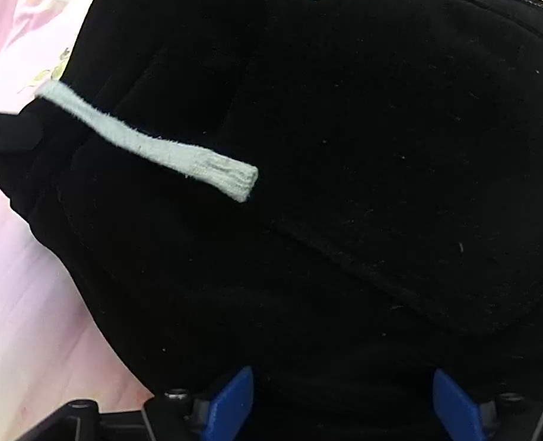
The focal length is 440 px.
Prompt: Between the surface at column 111, row 387 and the surface at column 155, row 366, which is nearer the lens?
Response: The surface at column 155, row 366.

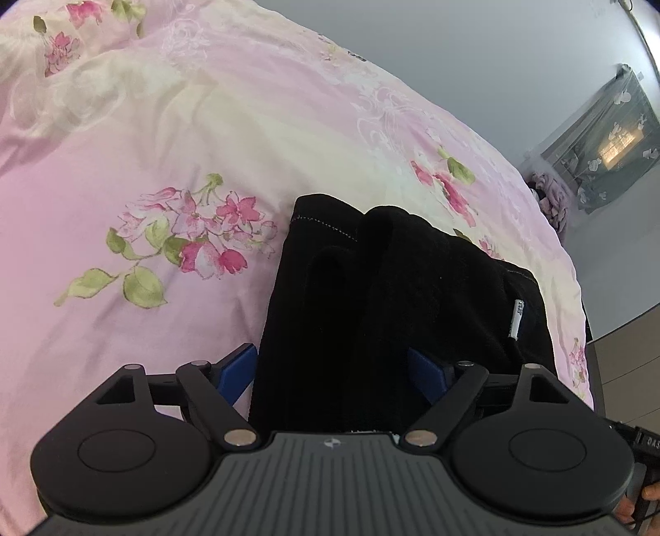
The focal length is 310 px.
Prompt: Between the surface at column 270, row 257 and the surface at column 368, row 179, which is nearer the lens?
Response: The surface at column 270, row 257.

